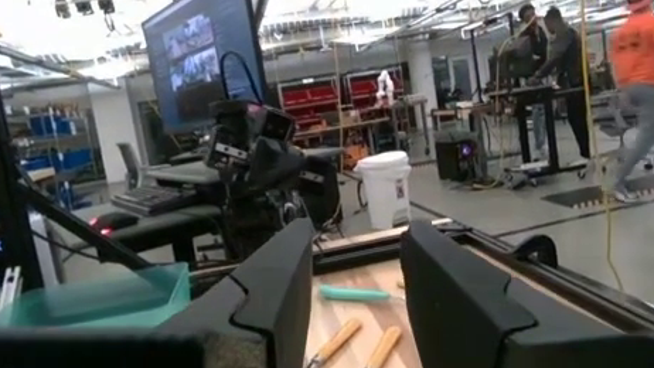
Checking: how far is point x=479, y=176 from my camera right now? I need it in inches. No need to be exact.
I'd say 198in.

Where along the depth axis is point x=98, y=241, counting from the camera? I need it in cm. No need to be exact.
70cm, roughly.

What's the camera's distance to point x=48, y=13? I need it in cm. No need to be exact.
Approximately 397cm.

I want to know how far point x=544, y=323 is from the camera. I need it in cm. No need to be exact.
6cm, roughly.

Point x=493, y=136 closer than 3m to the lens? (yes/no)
No.

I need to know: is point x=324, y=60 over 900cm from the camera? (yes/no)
No.

